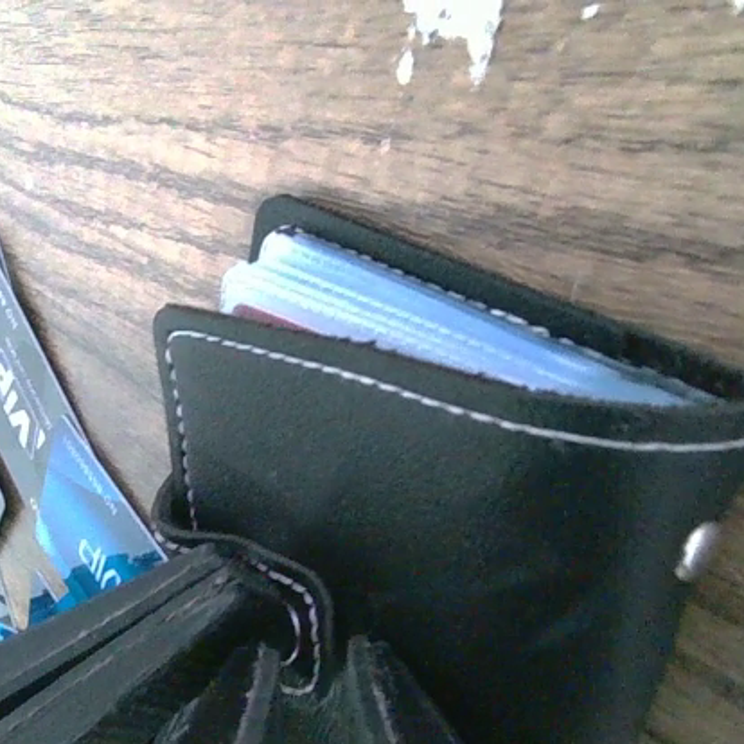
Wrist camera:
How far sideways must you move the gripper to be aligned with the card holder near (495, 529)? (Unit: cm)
1.9 centimetres to the right

